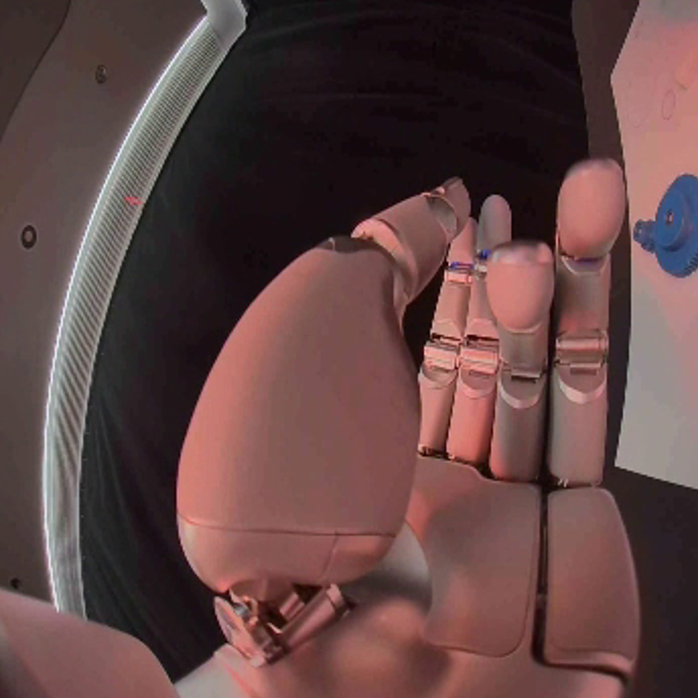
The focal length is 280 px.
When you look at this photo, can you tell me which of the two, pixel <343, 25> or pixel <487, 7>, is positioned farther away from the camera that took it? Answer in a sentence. Depth comparison of pixel <343, 25> and pixel <487, 7>: the farther is pixel <343, 25>.
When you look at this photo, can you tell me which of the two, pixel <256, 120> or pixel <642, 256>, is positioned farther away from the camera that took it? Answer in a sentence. Depth comparison of pixel <256, 120> and pixel <642, 256>: the farther is pixel <256, 120>.
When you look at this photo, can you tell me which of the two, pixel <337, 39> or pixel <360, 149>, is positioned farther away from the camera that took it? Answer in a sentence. Depth comparison of pixel <337, 39> and pixel <360, 149>: the farther is pixel <337, 39>.
